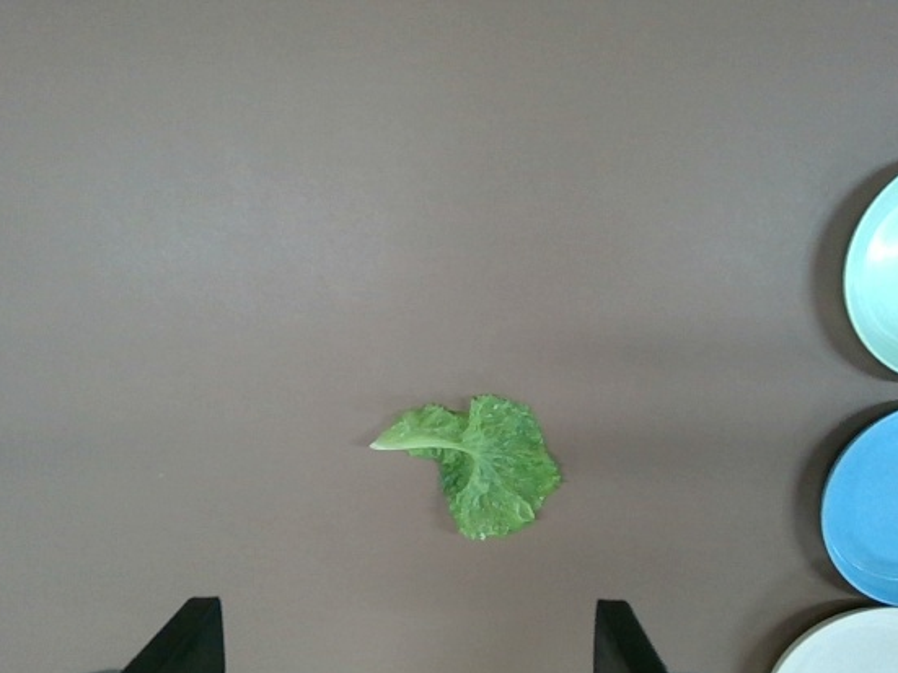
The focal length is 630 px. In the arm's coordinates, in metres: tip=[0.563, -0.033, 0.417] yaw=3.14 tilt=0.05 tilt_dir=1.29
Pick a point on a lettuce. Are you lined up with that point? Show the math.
Lettuce: at (499, 473)
Spot straight below the gripper: (444, 400)
Error right in the picture ≈ 0.049 m
Error up in the picture ≈ -0.067 m
Picture right, in the arm's axes = (cos(yaw), sin(yaw)) = (cos(3.14), sin(3.14)) = (-1.000, 0.002)
Picture up, in the arm's axes = (-sin(yaw), cos(yaw)) = (-0.002, -1.000)
Move = error right × picture right + error up × picture up = 0.049 × (-1.000, 0.002) + (-0.067) × (-0.002, -1.000) = (-0.049, 0.067) m
Target = tip + move = (0.563, -0.033) + (-0.049, 0.067) = (0.514, 0.034) m
Distance to move = √((-0.049)² + 0.067²) = 0.083 m
Lined up (within 0.02 m)? 0.083 ≥ 0.02, so no
